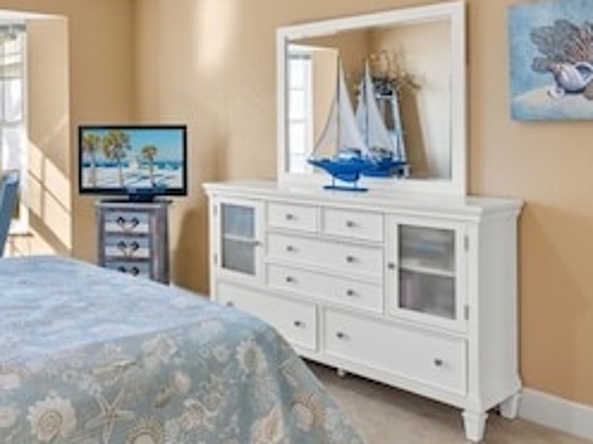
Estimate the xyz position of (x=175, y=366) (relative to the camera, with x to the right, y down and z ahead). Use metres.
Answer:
(-0.34, 0.39, 1.90)

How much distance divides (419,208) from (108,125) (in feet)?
8.55

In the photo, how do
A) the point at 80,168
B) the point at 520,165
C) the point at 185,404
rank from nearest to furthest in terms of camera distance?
the point at 185,404
the point at 520,165
the point at 80,168

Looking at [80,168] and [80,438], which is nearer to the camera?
[80,438]

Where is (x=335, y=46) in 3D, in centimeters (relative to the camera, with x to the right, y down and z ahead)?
(20, -101, 392)

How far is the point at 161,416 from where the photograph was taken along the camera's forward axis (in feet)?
6.06

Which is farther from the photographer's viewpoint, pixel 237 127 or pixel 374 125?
pixel 237 127

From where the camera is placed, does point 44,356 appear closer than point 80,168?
Yes

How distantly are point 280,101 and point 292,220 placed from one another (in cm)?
92

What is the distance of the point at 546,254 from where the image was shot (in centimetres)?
337

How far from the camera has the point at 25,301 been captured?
220 centimetres

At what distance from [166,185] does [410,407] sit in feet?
6.75

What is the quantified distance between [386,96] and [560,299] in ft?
4.11

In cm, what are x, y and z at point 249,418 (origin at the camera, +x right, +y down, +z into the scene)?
(-15, 57, 208)

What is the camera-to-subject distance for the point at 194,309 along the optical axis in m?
2.20

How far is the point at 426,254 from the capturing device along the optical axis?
3.29 metres

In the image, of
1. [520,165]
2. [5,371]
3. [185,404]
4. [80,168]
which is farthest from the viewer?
[80,168]

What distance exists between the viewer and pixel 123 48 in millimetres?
5134

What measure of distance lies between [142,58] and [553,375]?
3.51 metres

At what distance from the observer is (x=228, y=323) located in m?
2.10

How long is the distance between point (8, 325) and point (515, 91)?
8.07 ft

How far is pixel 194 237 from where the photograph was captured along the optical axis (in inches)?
195

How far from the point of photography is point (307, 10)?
4077 mm
